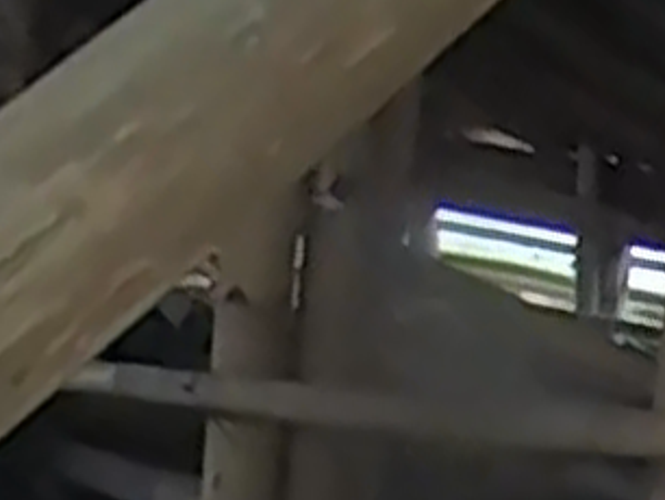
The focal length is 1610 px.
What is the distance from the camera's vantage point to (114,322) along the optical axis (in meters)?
0.42

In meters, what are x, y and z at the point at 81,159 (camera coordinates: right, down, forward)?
(-0.062, -0.022, 0.409)

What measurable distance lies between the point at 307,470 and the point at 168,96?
1367mm

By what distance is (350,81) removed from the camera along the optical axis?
18.49 inches

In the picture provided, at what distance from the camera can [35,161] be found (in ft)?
1.33

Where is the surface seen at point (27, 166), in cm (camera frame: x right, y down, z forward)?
(-7.5, -2.0, 40.4)

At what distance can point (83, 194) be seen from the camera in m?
0.40

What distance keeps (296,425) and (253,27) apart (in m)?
1.30

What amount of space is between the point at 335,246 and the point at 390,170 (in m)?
0.10

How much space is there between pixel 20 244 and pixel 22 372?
0.03 metres

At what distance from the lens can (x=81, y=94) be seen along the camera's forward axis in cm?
41.8

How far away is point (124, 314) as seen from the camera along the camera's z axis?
421 millimetres

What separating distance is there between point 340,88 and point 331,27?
19mm

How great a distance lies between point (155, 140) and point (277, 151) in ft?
0.16

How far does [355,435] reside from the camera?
175.9 centimetres

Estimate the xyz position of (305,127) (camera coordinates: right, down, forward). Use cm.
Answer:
(-0.7, -3.4, 45.9)

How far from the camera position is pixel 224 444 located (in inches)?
66.64

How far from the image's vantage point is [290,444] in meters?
1.73
